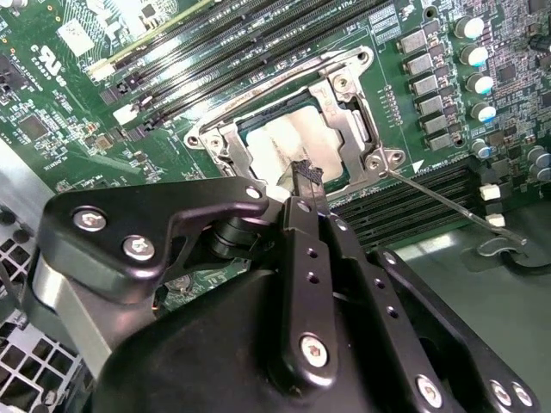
### What's nearer the camera in this picture, the point at <142, 123> or the point at <164, 307>?
the point at <142, 123>

### distance camera the point at <480, 143>
about 173 millimetres

### Tell me how far into the scene the point at <204, 221> sits, measured from the camera.
about 97 millimetres

